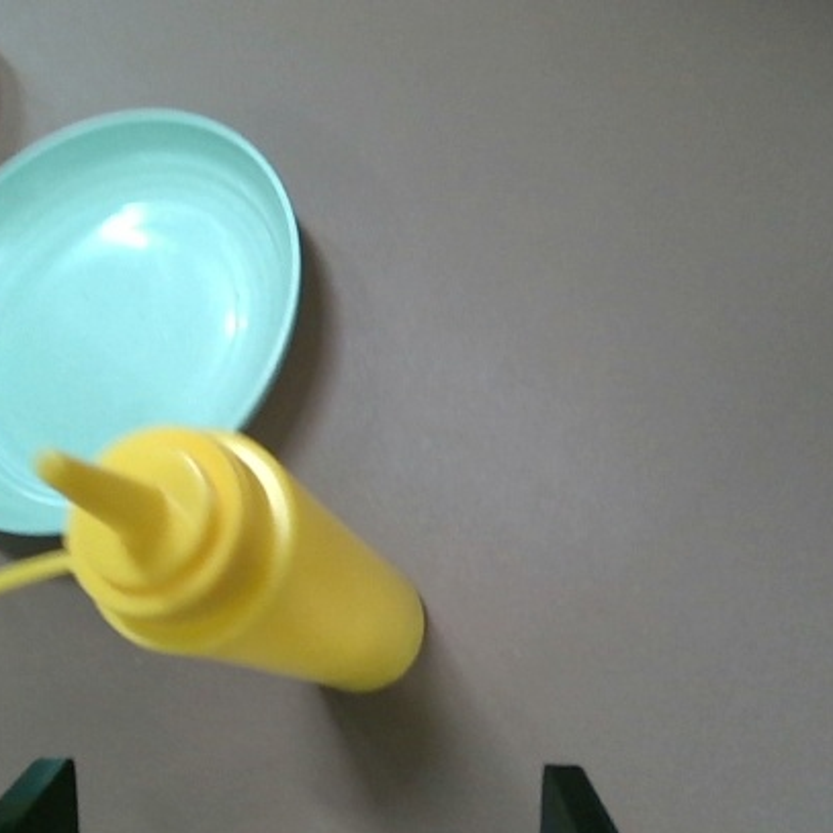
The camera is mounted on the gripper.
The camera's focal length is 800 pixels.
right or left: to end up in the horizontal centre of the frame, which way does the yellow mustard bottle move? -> Right
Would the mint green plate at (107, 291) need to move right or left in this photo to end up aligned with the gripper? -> Right
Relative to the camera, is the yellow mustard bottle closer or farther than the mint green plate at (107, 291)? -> Closer
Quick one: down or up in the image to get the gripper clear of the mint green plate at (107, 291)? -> Down
